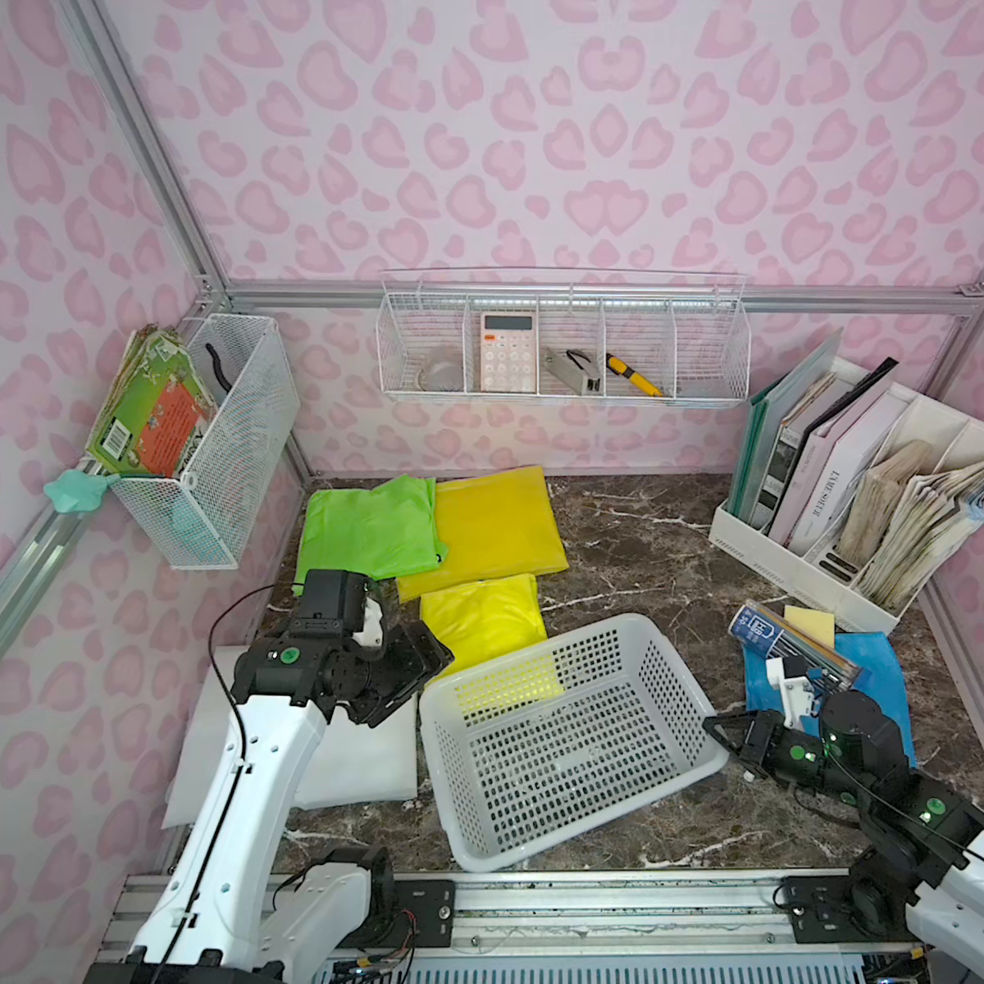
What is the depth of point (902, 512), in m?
0.90
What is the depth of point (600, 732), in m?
0.88
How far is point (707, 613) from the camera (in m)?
1.03
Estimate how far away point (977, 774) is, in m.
0.85
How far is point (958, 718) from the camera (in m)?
0.91
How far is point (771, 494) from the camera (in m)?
1.04
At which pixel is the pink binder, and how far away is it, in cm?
(840, 455), 90.3 cm
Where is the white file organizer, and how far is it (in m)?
(840, 467), 0.907 m
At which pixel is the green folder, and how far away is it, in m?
(769, 404), 0.882 m
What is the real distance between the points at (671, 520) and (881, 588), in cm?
36.8
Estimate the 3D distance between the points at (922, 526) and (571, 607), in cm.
54.2
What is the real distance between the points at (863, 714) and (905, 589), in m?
0.43
